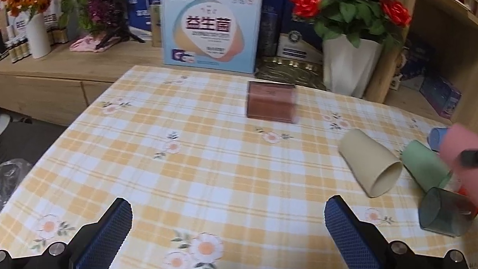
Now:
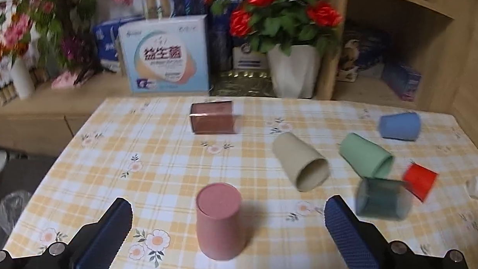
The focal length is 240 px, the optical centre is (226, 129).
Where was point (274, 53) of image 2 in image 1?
[335, 44]
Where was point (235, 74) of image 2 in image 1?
[279, 62]
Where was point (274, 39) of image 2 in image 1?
[342, 28]
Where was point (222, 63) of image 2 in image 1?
[267, 47]
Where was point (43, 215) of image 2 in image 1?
[44, 195]
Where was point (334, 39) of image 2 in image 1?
[399, 39]
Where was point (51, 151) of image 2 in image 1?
[61, 120]
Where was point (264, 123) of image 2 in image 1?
[321, 116]
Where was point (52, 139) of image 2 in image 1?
[63, 106]
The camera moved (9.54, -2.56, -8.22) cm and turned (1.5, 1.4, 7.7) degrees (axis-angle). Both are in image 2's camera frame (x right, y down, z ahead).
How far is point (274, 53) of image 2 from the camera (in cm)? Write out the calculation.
Match in image 1: (335, 44)
Lens distortion: too large to triangulate
Depth by eye ≈ 61.2 cm
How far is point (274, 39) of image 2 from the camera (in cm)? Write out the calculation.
Match in image 1: (342, 28)
Lens distortion: too large to triangulate
Depth by eye ≈ 55.5 cm
